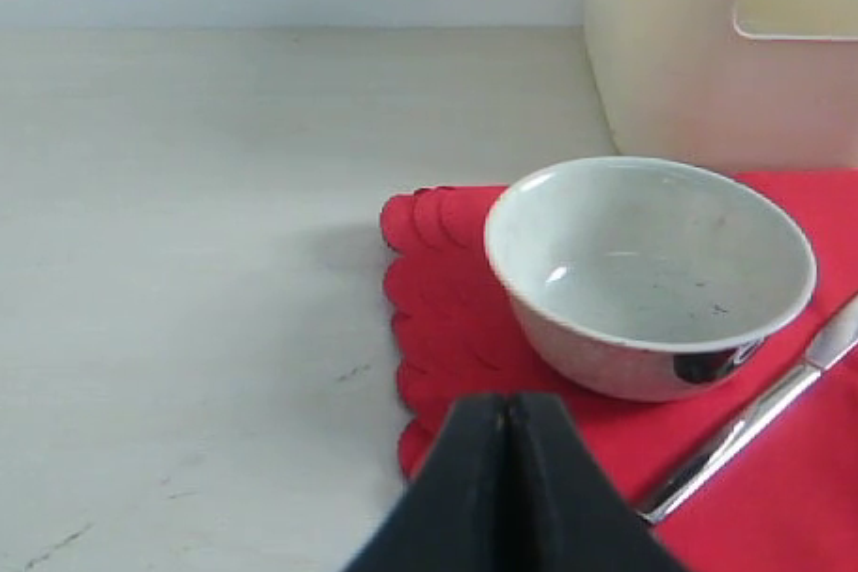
hand lateral shift for the white bowl near (651, 270):
0.066 m to the right
camera range to the white bowl near (651, 270):
0.404 m
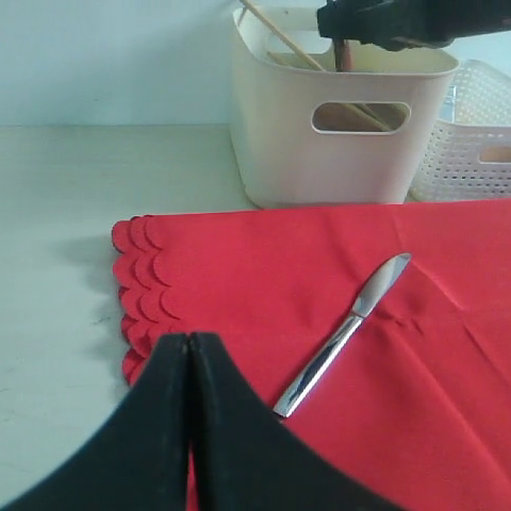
hand lateral shift for the knife near (343, 339):
0.105 m to the right
camera range to the knife near (343, 339):
0.350 m
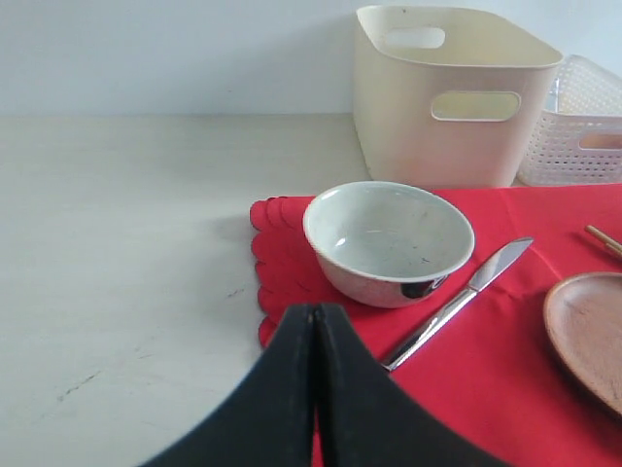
hand lateral shift for the white lattice basket near (583, 127):
0.262 m to the right
camera range to the cream bin near (447, 91):
0.406 m
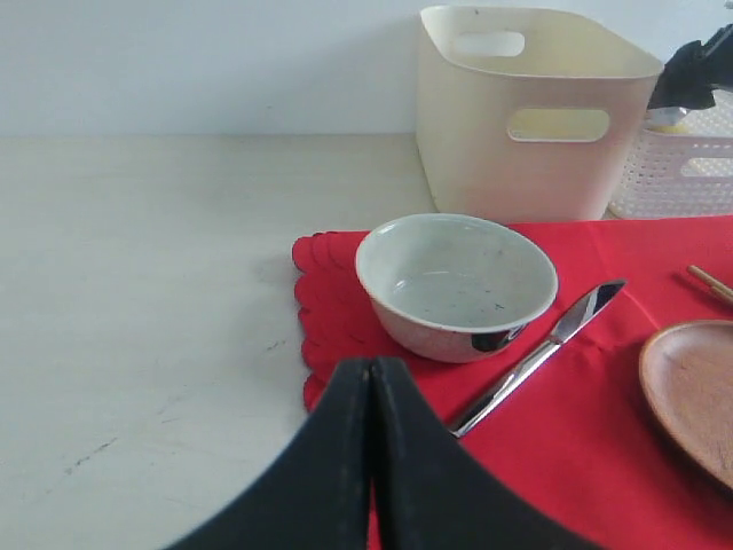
hand lateral shift for the bowl near (457, 281):
0.065 m to the right
camera range to the bowl near (457, 281):
0.405 m
